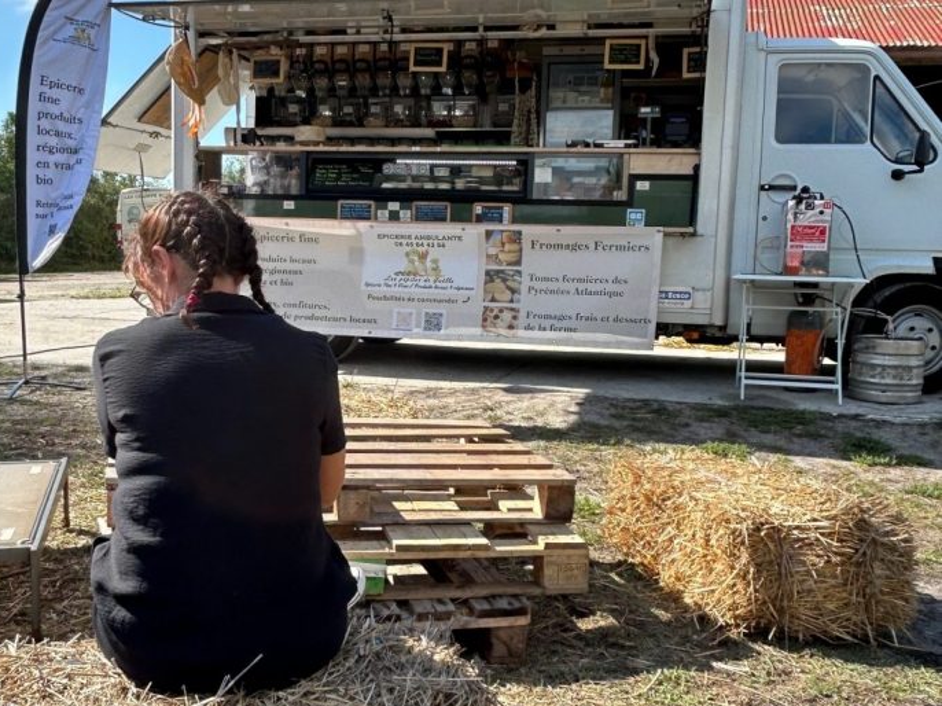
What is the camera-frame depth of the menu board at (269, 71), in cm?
1020.3
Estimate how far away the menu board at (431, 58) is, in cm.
985.2
